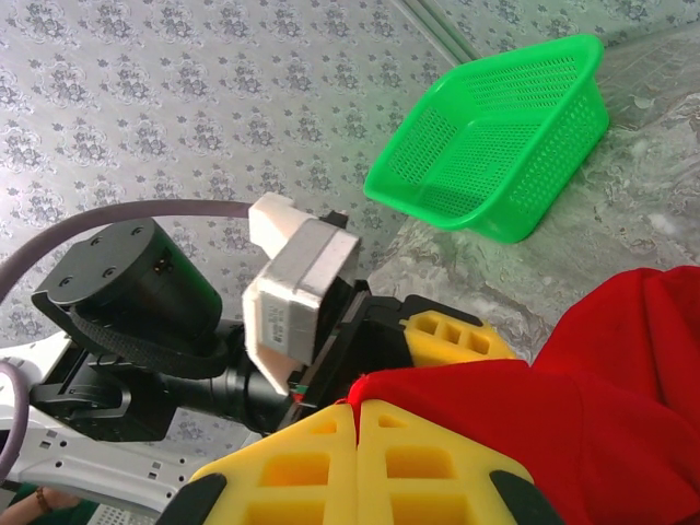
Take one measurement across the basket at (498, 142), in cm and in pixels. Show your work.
Actual size ≈ 26.5 cm
Edges: (431, 226), (570, 36)
Size in the image = sqrt((570 - 431)^2 + (226 - 36)^2) = 235 px
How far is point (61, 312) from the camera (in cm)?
20.0
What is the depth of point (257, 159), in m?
0.732
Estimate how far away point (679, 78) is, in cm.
45.7
